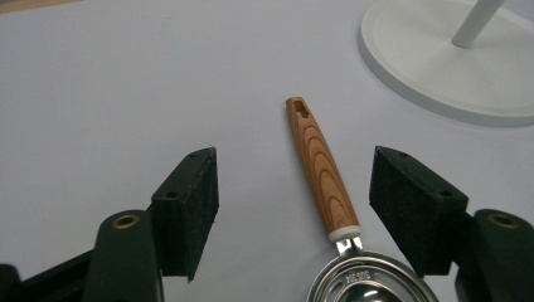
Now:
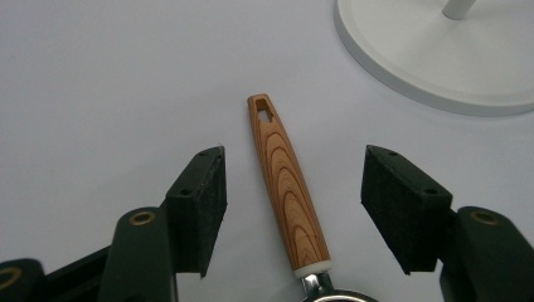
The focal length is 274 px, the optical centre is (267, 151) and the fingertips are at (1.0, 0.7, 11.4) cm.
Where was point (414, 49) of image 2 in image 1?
[428, 69]
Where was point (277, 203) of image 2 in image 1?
[314, 179]
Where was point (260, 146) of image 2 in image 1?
[297, 136]
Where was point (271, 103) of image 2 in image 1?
[306, 105]
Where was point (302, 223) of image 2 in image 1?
[336, 194]
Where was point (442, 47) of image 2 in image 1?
[452, 68]
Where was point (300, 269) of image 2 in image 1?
[334, 232]
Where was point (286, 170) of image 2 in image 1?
[321, 154]
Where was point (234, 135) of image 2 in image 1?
[273, 131]
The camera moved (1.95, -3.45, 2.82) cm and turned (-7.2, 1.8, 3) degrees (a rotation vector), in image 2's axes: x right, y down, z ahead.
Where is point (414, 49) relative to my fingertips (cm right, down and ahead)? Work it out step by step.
Match in image 1: (428, 69)
Lens distortion: small
With the camera's turn undone = (428, 69) rotated by (7.2, -1.8, -3) degrees = (419, 23)
Disparity in y = 23 - 49 = -26 px
Pixels from centre = 23 - 151 = -128 px
Depth = (focal length * move down - pixels from centre * move ahead) / disparity = (274 * (-3.45) - (-128) * 2.82) / (-26) = (-945.3 - (-360.96)) / (-26) = -584.34 / (-26) = 22.5 cm
Right of the camera = (x - centre x) * depth / focal length = (414 - 267) * 22.5 / 274 = 12.1 cm
Down from the camera = (y - centre y) * depth / focal length = (49 - 151) * 22.5 / 274 = -8.4 cm
Offset = (right, down, depth) - fingertips = (12.1, -8.4, 22.5) - (1.0, 0.7, 11.4) = (11.1, -9.1, 11.1) cm
Between the fingers? no
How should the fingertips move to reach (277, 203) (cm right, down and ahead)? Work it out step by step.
Match in image 1: (314, 179)
Lens distortion: small
With the camera's turn undone = (314, 179) rotated by (7.2, -1.8, -3) degrees = (305, 142)
Disparity in y = 142 - 203 = -61 px
Pixels from centre = 142 - 151 = -9 px
Depth = (focal length * move down - pixels from centre * move ahead) / disparity = (274 * (-3.45) - (-9) * 2.82) / (-61) = (-945.3 - (-25.38)) / (-61) = -919.92 / (-61) = 15.1 cm
Right of the camera = (x - centre x) * depth / focal length = (277 - 267) * 15.1 / 274 = 0.6 cm
Down from the camera = (y - centre y) * depth / focal length = (203 - 151) * 15.1 / 274 = 2.9 cm
Offset = (right, down, depth) - fingertips = (0.6, 2.9, 15.1) - (1.0, 0.7, 11.4) = (-0.4, 2.2, 3.7) cm
Between the fingers? no
